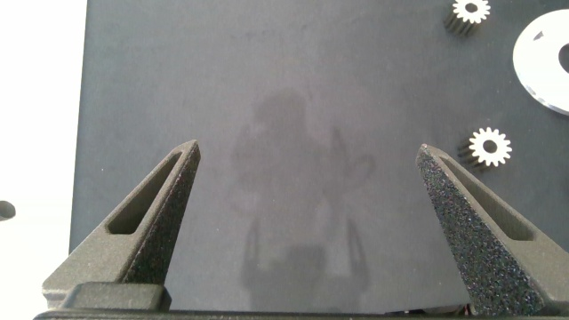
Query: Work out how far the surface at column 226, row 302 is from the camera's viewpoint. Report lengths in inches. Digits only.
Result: 11.8
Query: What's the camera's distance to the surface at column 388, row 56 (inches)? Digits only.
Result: 14.0
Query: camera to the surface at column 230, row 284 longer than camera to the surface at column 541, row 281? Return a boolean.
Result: True
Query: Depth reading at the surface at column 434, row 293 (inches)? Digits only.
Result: 11.4
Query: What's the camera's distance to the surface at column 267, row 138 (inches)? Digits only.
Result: 13.4
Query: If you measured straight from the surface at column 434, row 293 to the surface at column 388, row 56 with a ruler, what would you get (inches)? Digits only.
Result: 10.8
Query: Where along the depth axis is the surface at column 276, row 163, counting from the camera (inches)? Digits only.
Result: 13.1
